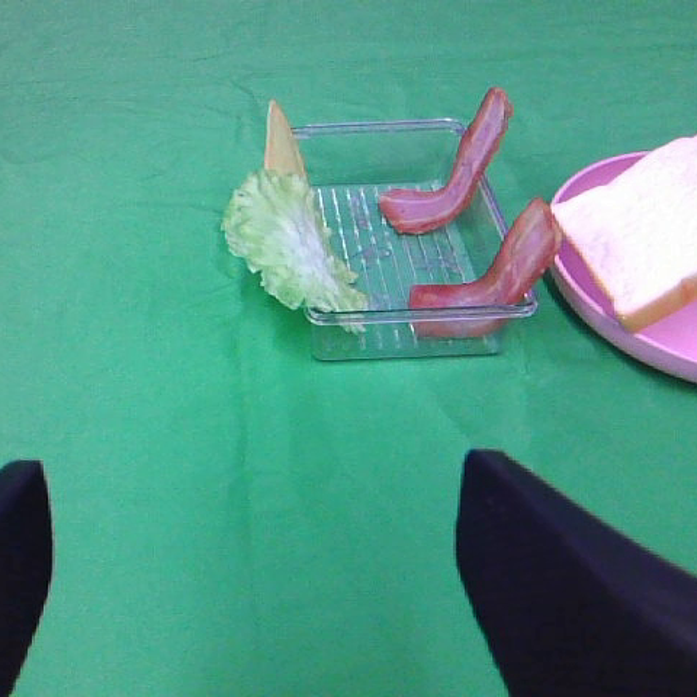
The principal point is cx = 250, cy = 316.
What translation, in cm, carries the fingertip point onto the bacon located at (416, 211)? Express it along the camera axes: x right, y down, z forward.

(12.3, -11.0, 41.0)

Output the position of the lettuce minus the position of the fingertips, along camera axes x right, y down, z forward, in cm.

(1.5, -8.7, 31.5)

